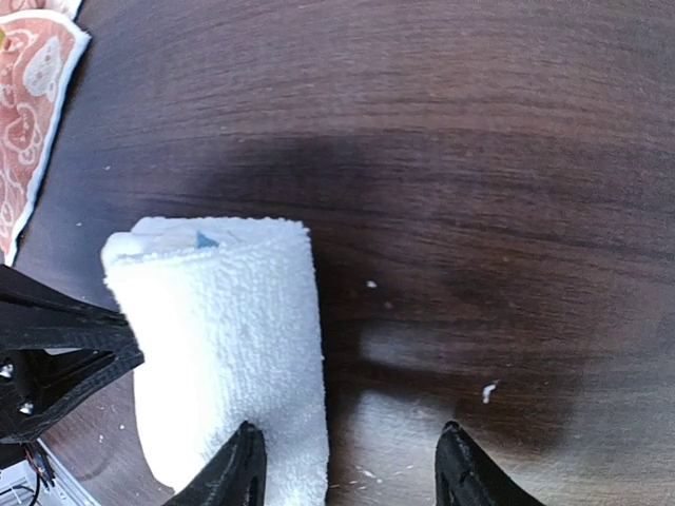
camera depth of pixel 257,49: 11 cm
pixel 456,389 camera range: 10 cm
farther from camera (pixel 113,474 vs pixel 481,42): Pixel 113,474
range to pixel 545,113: 8 cm
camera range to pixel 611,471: 8 cm
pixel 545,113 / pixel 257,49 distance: 10 cm
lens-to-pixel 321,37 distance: 10 cm
